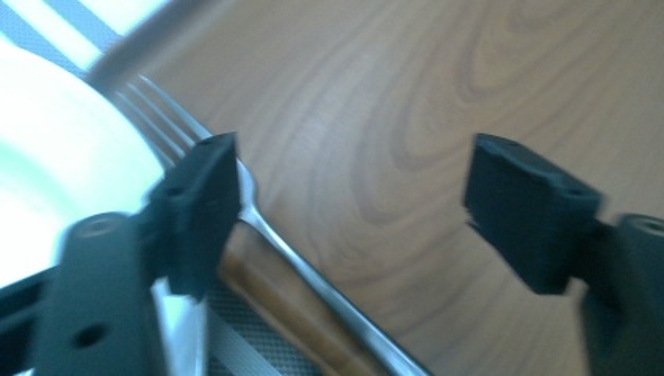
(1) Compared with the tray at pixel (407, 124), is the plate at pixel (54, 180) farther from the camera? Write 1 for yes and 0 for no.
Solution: 0
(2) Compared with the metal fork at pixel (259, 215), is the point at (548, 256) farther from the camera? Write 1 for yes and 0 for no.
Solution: 0
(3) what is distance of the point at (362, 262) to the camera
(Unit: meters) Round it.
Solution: 0.13 meters
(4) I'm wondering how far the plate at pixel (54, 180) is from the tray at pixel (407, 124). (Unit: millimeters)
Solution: 135 millimeters
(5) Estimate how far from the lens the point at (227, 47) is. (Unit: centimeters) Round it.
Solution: 15 centimeters
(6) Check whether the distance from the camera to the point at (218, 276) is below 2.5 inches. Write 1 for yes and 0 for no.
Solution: 0
